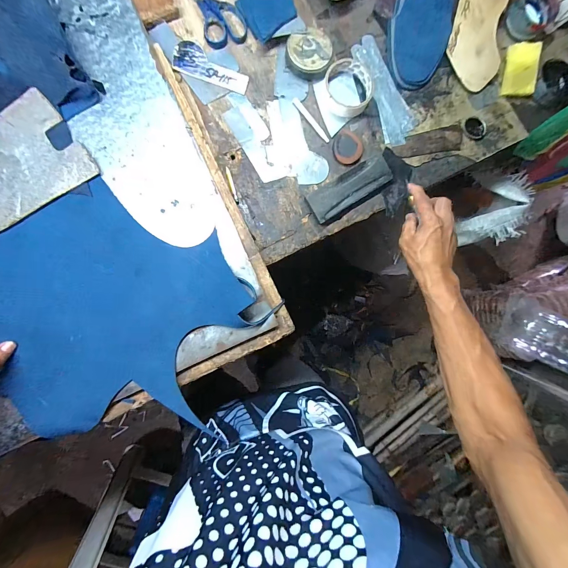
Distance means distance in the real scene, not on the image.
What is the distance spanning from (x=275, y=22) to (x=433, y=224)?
1.363 feet

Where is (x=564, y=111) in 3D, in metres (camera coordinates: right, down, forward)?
(0.486, -0.298, 0.502)

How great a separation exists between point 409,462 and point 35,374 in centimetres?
146.3

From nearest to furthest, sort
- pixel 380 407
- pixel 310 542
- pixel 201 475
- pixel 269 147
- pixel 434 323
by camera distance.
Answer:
pixel 310 542 → pixel 201 475 → pixel 434 323 → pixel 269 147 → pixel 380 407

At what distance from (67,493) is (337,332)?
142.6 centimetres

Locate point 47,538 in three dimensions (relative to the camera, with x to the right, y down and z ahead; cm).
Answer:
(-101.9, 109.5, 125.2)

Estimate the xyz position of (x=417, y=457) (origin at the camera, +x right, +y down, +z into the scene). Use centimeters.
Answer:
(60.6, 78.9, 131.9)

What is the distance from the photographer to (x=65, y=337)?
425 millimetres

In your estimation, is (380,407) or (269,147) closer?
(269,147)

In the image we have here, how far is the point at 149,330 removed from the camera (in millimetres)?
432

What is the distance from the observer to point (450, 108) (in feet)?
1.78

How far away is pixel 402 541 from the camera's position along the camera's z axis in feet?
0.73

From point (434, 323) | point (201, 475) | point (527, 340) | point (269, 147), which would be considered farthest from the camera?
point (527, 340)

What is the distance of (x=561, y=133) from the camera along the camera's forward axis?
524 millimetres

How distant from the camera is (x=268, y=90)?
489mm

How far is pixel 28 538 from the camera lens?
3.984 feet

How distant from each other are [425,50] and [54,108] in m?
0.62

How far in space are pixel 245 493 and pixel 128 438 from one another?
50.89 inches

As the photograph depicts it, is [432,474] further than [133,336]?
Yes

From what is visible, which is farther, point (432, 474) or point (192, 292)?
point (432, 474)

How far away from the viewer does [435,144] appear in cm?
53.1

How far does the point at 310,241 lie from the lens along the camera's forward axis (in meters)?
0.49

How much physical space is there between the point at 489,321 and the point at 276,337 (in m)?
1.25
